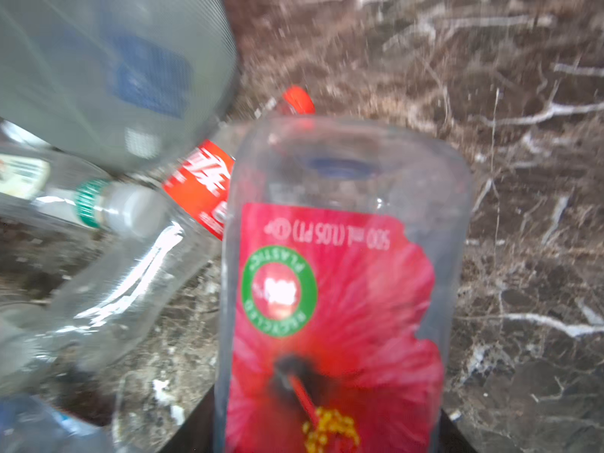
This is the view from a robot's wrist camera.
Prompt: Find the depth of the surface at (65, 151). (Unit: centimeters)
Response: 24.4

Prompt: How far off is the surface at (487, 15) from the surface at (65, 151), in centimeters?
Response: 43.3

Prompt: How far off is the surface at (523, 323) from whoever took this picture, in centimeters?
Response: 16.7

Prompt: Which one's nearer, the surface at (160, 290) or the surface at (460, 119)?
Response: surface at (160, 290)

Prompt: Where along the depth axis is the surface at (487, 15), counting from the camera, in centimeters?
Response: 26.2

